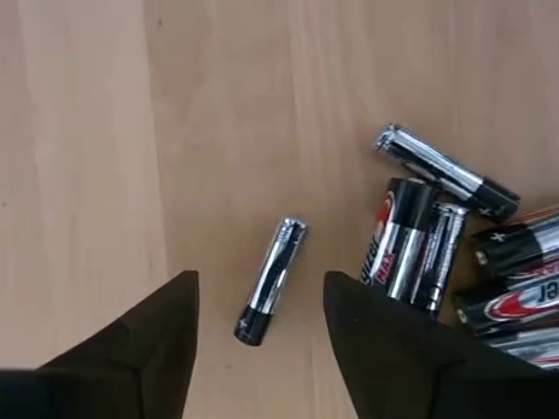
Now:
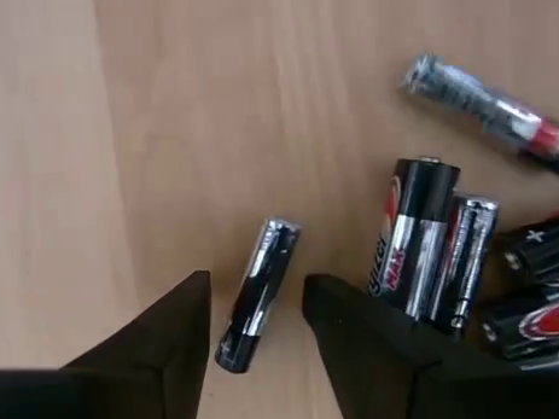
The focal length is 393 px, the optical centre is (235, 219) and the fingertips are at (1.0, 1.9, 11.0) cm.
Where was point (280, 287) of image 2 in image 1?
[291, 272]
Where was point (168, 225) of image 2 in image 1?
[202, 220]
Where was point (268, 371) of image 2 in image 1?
[278, 345]
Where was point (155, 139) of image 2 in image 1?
[191, 148]
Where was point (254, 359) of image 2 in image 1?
[266, 334]
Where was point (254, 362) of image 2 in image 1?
[266, 337]
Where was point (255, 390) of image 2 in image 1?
[266, 362]
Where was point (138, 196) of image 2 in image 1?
[173, 195]
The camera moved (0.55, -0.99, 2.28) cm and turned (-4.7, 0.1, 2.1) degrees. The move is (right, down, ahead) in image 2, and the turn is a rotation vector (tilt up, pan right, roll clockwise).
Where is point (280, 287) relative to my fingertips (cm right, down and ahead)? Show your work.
In image 1: (291, 272)
Lens distortion: small
Without the rotation = (291, 272) rotated by (4.7, -0.1, -2.1) degrees = (291, 237)
Parallax in y = 237 - 287 = -50 px
Pixels from centre = 237 - 219 = 18 px
Depth = (focal length · move down - pixels from centre · move ahead) / parallax = (393 · (-0.99) - 18 · 2.28) / (-50) = (-389.07 - 41.04) / (-50) = -430.11 / (-50) = 8.6 cm
Right of the camera = (x - centre x) · depth / focal length = (280 - 235) · 8.6 / 393 = 1.0 cm
Down from the camera = (y - centre y) · depth / focal length = (287 - 219) · 8.6 / 393 = 1.5 cm
Offset = (right, down, depth) - fingertips = (1.0, 1.5, 8.6) - (1.0, 1.9, 11.0) = (0.0, -0.4, -2.4) cm
Between the fingers? maybe
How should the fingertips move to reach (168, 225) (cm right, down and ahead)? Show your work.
In image 1: (202, 220)
Lens distortion: small
Without the rotation = (202, 220) rotated by (4.7, -0.1, -2.1) degrees = (201, 189)
Parallax in y = 189 - 225 = -36 px
Pixels from centre = 189 - 219 = -30 px
Depth = (focal length · move down - pixels from centre · move ahead) / parallax = (393 · (-0.99) - (-30) · 2.28) / (-36) = (-389.07 - (-68.4)) / (-36) = -320.67 / (-36) = 8.9 cm
Right of the camera = (x - centre x) · depth / focal length = (168 - 235) · 8.9 / 393 = -1.5 cm
Down from the camera = (y - centre y) · depth / focal length = (225 - 219) · 8.9 / 393 = 0.1 cm
Offset = (right, down, depth) - fingertips = (-1.5, 0.1, 8.9) - (1.0, 1.9, 11.0) = (-2.5, -1.8, -2.1) cm
Between the fingers? no
